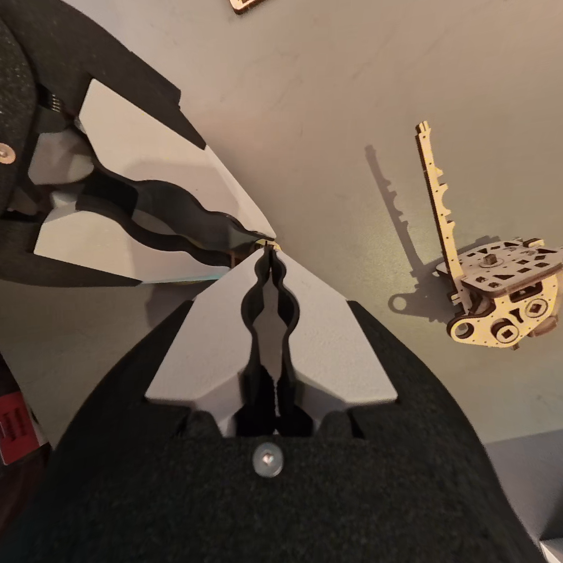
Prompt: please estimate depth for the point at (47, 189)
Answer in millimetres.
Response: 105 millimetres

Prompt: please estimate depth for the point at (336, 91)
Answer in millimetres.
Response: 148 millimetres

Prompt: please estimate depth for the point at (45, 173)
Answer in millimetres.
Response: 103 millimetres

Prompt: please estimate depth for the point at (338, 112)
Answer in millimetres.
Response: 150 millimetres

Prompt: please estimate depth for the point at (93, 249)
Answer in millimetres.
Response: 106 millimetres

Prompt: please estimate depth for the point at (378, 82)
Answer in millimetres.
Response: 146 millimetres

